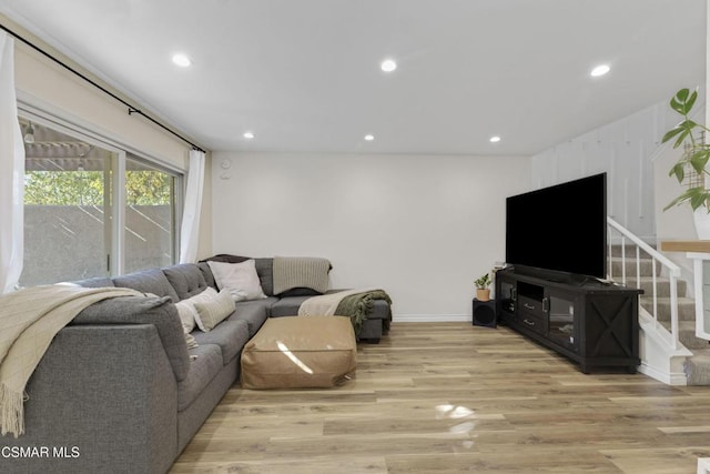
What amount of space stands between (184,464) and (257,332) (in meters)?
1.16

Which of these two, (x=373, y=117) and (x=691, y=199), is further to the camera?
(x=373, y=117)

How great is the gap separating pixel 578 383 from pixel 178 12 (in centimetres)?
367

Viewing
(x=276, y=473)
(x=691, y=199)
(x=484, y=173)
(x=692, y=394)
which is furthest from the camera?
(x=484, y=173)

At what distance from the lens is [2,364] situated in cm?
123

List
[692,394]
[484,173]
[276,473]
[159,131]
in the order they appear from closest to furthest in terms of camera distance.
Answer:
[276,473], [692,394], [159,131], [484,173]

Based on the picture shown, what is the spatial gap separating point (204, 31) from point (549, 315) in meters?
3.67

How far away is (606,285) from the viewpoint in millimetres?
2756

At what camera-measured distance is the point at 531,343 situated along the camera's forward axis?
338 cm

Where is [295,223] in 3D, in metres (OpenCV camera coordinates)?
(-0.82, -0.18, 4.22)

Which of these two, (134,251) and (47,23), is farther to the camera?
(134,251)

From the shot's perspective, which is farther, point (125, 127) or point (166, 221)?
point (166, 221)

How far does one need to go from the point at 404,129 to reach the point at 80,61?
267 cm

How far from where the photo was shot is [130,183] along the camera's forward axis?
2.84 m

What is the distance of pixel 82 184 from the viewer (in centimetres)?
226

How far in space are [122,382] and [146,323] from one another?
0.25 meters

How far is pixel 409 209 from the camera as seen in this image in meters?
4.27

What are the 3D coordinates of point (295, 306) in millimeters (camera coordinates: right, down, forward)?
(-643, 757, 3322)

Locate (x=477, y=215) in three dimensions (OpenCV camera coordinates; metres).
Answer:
(1.72, -0.30, 4.31)

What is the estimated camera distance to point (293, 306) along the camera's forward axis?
3.32 meters

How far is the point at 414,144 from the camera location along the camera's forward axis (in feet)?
12.6

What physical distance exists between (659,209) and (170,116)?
4.97 metres

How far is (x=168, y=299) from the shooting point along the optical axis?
58.9 inches
